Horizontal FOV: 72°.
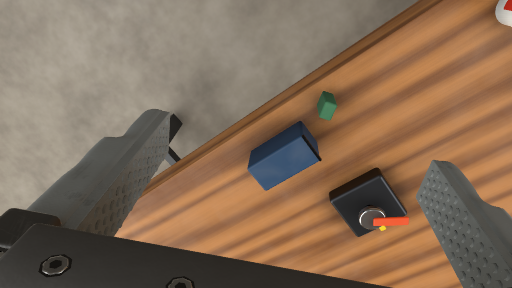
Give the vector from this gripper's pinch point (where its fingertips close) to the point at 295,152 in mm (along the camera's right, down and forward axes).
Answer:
(40, 7, 356)

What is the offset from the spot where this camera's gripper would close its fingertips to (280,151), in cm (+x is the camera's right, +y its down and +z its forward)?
(1.8, 0.6, 35.8)

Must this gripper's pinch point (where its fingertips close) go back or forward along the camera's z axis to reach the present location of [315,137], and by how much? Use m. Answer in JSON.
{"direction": "forward", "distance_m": 0.409}

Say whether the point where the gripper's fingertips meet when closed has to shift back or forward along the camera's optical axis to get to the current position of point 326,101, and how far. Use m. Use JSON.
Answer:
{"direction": "forward", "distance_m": 0.331}

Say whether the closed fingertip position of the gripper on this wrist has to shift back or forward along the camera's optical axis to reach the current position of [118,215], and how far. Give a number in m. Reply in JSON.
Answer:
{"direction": "back", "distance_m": 0.044}

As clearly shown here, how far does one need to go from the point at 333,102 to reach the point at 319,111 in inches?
0.94

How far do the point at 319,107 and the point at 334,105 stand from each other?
0.030 metres

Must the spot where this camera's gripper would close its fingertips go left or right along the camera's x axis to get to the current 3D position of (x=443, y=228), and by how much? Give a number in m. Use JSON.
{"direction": "right", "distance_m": 0.051}

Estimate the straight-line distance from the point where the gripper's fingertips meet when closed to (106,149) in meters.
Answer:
0.076

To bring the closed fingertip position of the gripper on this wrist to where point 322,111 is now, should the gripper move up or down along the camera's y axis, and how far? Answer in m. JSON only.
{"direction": "up", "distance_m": 0.050}

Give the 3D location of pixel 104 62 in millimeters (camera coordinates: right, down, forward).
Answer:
(-611, -329, 1421)

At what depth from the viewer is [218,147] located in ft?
1.915

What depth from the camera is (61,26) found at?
4.494ft

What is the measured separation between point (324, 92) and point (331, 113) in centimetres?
4.4

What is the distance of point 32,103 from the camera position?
153.2 centimetres

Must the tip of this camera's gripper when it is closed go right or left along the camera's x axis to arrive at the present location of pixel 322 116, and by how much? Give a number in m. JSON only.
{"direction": "right", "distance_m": 0.075}

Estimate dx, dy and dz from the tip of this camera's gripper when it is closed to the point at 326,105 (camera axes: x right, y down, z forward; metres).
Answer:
(0.079, -0.058, 0.331)

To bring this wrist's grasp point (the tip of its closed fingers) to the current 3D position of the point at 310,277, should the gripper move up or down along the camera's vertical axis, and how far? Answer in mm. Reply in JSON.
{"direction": "down", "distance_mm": 19}

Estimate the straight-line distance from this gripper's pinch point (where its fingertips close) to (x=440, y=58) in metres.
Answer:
0.433

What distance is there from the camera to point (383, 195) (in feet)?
1.849
